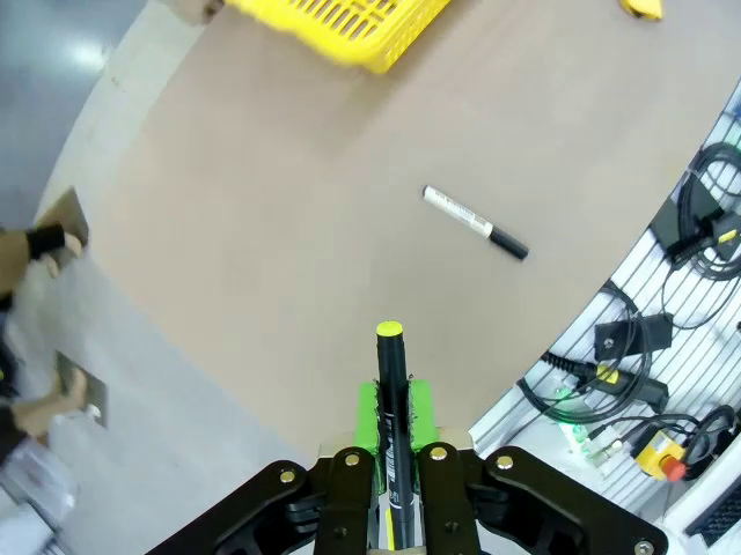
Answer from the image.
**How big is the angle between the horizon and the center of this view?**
Roughly 76°.

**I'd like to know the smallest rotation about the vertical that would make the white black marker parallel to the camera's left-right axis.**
Roughly 30°.

